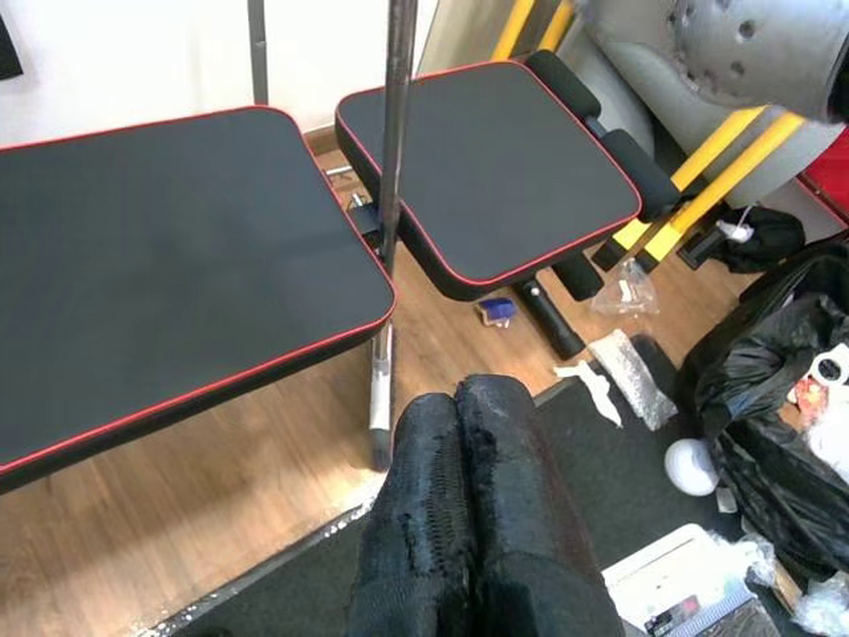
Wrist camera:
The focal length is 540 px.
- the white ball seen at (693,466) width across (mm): 76
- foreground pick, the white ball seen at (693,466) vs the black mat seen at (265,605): black mat
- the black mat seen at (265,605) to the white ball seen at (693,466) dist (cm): 72.6
